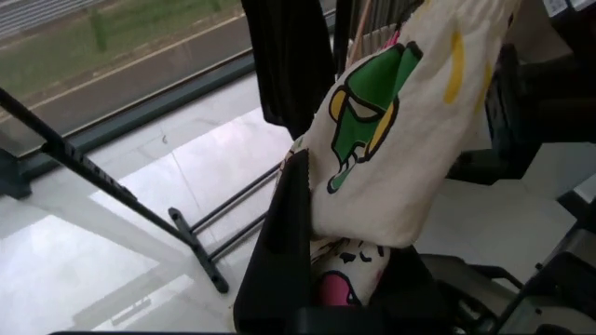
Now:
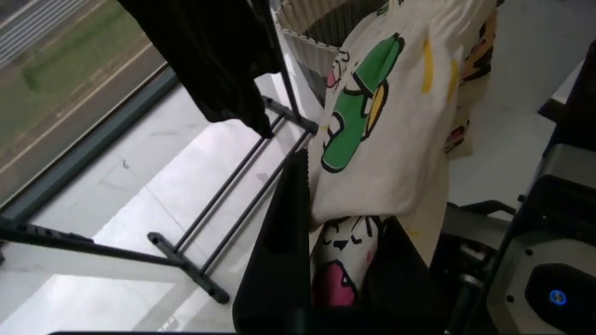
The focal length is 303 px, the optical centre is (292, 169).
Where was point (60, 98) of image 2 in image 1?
[130, 65]
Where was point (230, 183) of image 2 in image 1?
[256, 184]
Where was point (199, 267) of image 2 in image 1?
[208, 253]
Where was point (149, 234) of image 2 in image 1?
[170, 209]
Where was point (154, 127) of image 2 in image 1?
[199, 113]
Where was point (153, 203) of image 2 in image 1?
[180, 181]
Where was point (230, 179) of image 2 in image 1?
[257, 180]
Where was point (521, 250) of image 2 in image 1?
[532, 308]
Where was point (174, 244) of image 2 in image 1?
[191, 225]
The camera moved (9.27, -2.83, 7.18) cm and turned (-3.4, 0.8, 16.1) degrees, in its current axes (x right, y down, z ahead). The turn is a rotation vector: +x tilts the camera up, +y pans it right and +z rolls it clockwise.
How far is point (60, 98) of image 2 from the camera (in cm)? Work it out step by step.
In image 1: (130, 65)
Lens distortion: small
Without the rotation = (130, 65) rotated by (3.4, -0.8, -16.1) degrees = (96, 95)
Parallax in x = 96 − 60 = 36 px
Pixels from centre = 96 − 292 = -196 px
Depth = (focal length × move right − pixels from centre × move ahead) / parallax = (303 × 9.27 − (-196) × 7.18) / 36 = (2808.81 − (-1407.28)) / 36 = 4216.09 / 36 = 117.1 cm
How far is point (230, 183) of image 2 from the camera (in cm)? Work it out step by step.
In image 1: (256, 184)
Lens distortion: small
Without the rotation = (256, 184) rotated by (3.4, -0.8, -16.1) degrees = (255, 176)
Parallax in x = 255 − 230 = 25 px
Pixels from centre = 255 − 292 = -37 px
Depth = (focal length × move right − pixels from centre × move ahead) / parallax = (303 × 9.27 − (-37) × 7.18) / 25 = (2808.81 − (-265.66)) / 25 = 3074.47 / 25 = 123.0 cm
